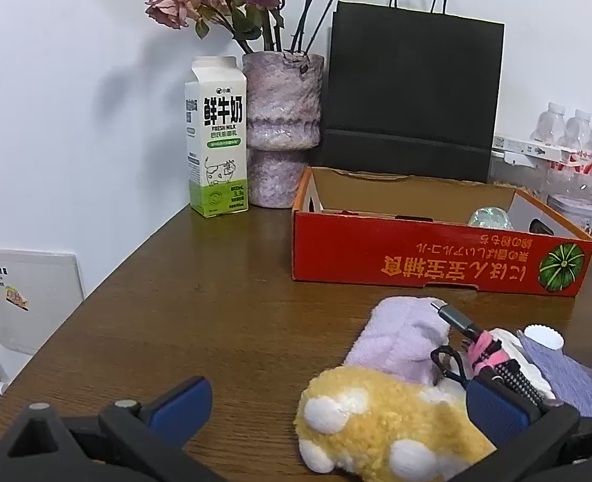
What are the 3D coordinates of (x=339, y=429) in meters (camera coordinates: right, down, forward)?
(0.019, 0.087, 0.170)

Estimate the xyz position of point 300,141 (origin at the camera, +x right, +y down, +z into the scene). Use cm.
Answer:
(0.5, -14.6, 57.8)

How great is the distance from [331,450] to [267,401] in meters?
0.08

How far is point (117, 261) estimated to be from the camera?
83.0cm

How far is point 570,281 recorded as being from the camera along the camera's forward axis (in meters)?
0.36

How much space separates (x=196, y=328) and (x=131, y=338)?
0.06 m

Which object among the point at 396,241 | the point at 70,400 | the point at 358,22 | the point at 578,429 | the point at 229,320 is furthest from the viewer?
the point at 358,22

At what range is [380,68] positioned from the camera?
536 mm

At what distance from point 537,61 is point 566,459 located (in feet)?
2.43

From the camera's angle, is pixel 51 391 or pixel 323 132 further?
pixel 323 132

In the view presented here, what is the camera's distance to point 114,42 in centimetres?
66.1

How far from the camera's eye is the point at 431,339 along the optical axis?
231mm

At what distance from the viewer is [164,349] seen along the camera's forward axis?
0.29m

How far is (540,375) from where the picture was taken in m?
0.19

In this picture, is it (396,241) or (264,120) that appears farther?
(264,120)

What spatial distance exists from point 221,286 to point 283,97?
0.997 ft

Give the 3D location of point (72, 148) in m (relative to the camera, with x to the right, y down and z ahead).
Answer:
(-0.482, -0.206, 0.747)

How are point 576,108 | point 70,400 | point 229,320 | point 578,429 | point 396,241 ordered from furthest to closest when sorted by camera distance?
point 576,108, point 396,241, point 229,320, point 70,400, point 578,429

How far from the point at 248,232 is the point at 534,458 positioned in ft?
1.57

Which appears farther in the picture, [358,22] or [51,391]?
[358,22]

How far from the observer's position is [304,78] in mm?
548

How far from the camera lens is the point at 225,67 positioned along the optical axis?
1.788ft

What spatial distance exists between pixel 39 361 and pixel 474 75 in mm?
625
